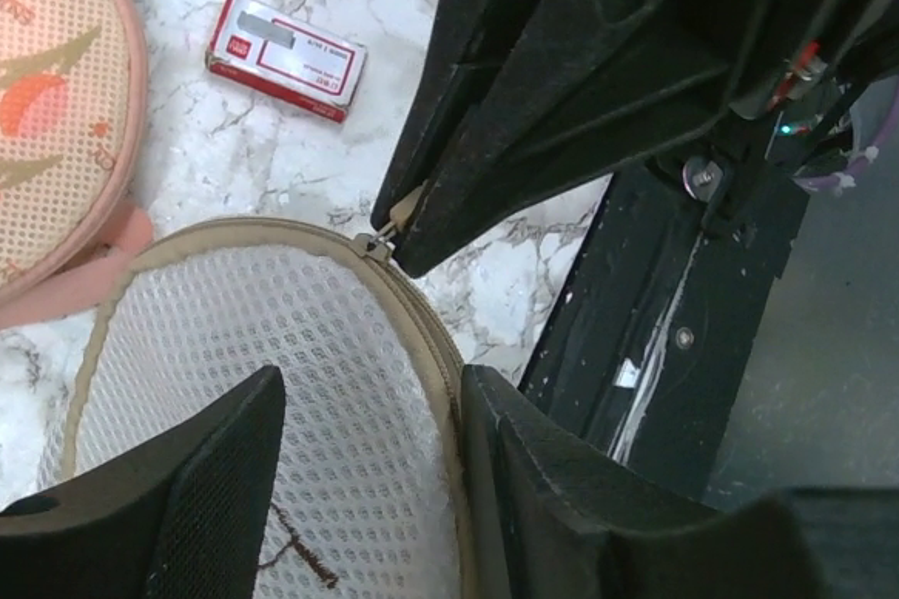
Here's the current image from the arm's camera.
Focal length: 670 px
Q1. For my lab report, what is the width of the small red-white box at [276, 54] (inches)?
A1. approx. 1.5 inches

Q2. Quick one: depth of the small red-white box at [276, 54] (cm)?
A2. approx. 32.0 centimeters

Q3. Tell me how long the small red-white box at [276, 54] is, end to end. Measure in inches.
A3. approx. 2.8 inches

